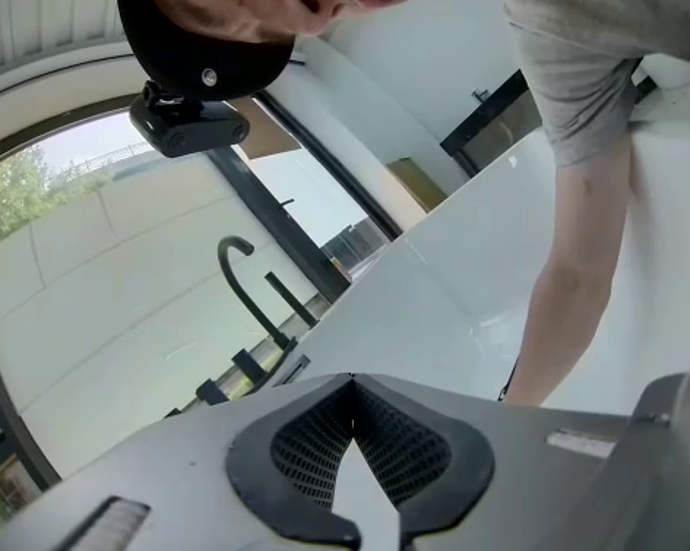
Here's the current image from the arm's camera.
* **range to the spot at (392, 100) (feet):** 5.6
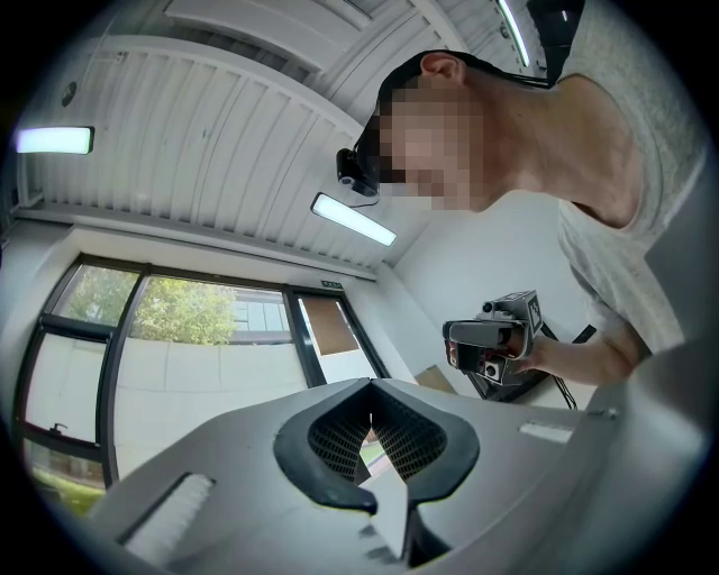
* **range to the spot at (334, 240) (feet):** 7.0
